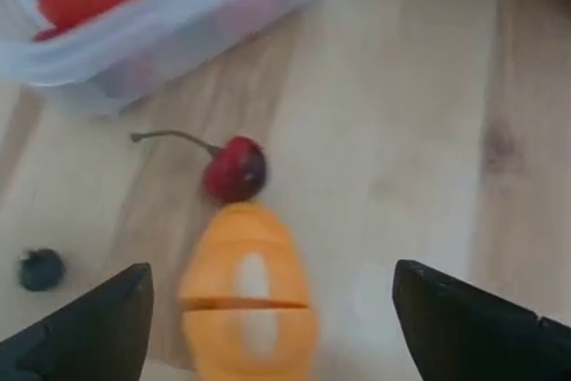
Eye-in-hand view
If this photo were flipped left to right, would the red cherry seen at (237, 169) appear to the right or left of the dark berry?
Left.
Is it wrong to say that the red cherry seen at (237, 169) sits left of the dark berry from the camera's point of view?
Yes.
If the photo were read like a map with north at the top, which of the red cherry seen at (237, 169) or the dark berry would be further north?
The red cherry.
If a horizontal line sweeps up the photo from its bottom edge, which would it touch first, the dark berry or the red cherry seen at (237, 169)?
The dark berry.
